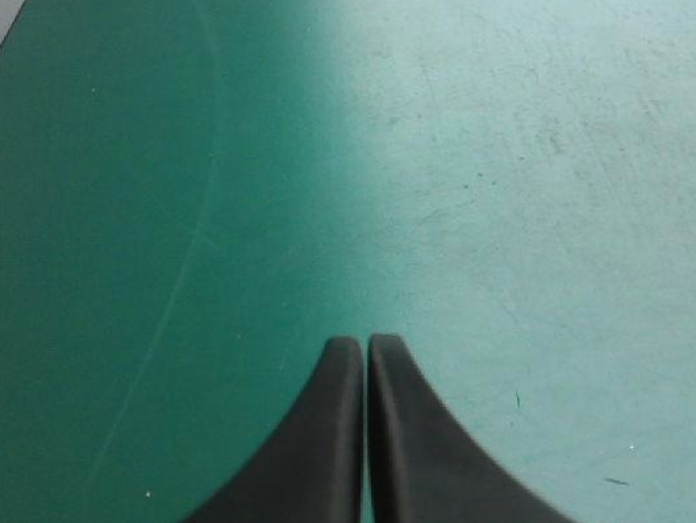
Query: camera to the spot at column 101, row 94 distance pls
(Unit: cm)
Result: Roughly 47.8 centimetres.
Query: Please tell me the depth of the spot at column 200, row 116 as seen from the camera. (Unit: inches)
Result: Roughly 17.8 inches.
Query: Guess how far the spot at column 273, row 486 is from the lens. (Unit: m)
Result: Roughly 0.073 metres.
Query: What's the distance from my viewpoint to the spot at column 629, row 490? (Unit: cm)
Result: Roughly 27.9 centimetres.
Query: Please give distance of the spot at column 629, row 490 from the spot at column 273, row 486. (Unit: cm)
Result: Roughly 25.1 centimetres.
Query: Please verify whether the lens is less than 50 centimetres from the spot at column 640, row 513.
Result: Yes.
